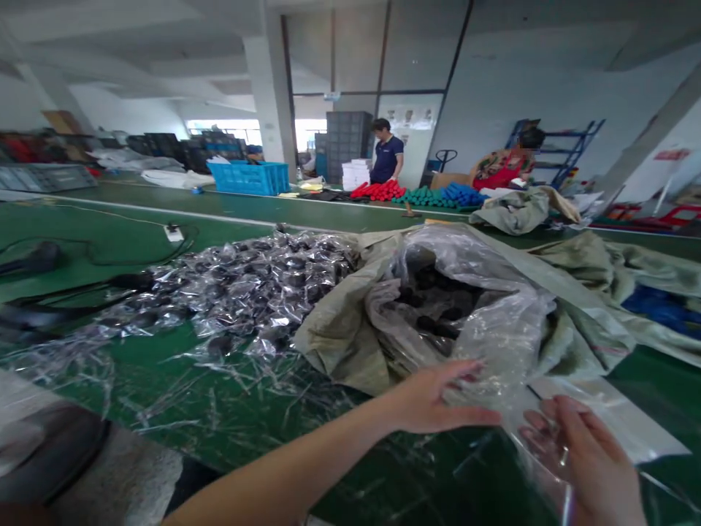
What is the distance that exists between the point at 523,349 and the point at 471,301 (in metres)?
0.214

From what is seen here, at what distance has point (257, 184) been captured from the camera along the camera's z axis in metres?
1.809

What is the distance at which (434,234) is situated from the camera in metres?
0.570

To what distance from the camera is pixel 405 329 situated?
1.526 feet

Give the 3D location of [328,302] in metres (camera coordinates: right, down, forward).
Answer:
(-0.047, 0.108, 0.463)

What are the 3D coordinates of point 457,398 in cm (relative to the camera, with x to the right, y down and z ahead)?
(15.7, 26.4, 33.4)

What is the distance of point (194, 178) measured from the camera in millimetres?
2107

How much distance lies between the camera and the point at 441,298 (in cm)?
65.3

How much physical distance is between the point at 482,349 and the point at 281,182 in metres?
2.118

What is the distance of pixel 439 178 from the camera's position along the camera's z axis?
12.344 ft

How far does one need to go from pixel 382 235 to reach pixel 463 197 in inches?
54.35

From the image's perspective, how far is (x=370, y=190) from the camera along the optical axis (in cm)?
198.8

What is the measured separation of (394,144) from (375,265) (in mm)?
2829

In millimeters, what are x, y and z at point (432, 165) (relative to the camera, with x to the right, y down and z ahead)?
(1618, -2569, 4613)

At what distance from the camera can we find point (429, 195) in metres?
1.806

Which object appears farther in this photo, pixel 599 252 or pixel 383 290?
pixel 599 252

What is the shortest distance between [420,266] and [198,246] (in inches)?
42.01

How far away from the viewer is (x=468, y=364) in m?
0.295

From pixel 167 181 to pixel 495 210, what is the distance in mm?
2558
